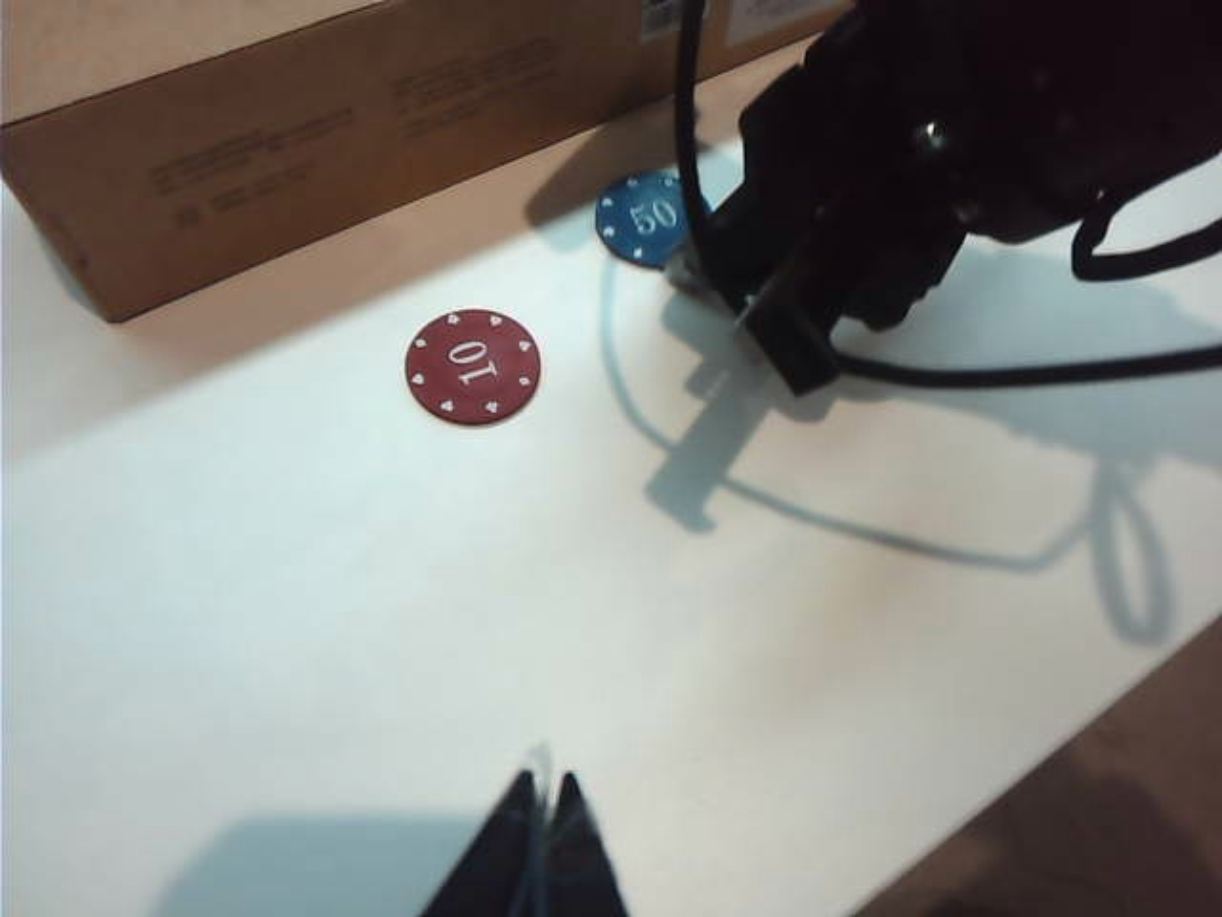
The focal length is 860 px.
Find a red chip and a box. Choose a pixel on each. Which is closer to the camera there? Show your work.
Red chip: at (472, 363), depth ≈ 25.1 cm
Box: at (180, 161), depth ≈ 22.5 cm
Compare the depths: 22.5 < 25.1
Answer: box
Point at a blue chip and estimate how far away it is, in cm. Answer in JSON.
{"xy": [638, 211], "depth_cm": 28.3}
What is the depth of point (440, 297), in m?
0.26
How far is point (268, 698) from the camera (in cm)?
20.6
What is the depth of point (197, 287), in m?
0.26
